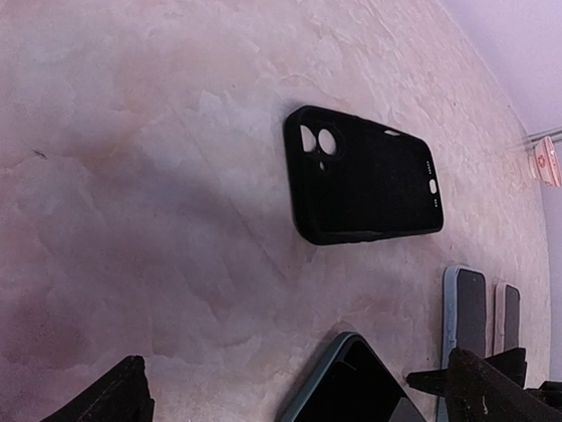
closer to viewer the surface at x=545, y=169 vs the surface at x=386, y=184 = surface at x=386, y=184
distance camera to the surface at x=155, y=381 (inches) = 4.7
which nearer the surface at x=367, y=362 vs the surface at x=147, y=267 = surface at x=147, y=267
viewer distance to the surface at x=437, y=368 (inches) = 9.5
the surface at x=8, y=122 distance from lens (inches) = 4.0
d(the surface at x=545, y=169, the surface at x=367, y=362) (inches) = 26.3
